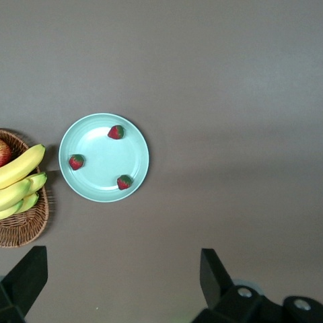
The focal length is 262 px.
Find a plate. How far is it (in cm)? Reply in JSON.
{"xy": [103, 159], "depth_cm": 59.3}
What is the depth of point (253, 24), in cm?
54.3
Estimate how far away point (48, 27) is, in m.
0.547
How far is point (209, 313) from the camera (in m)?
0.085
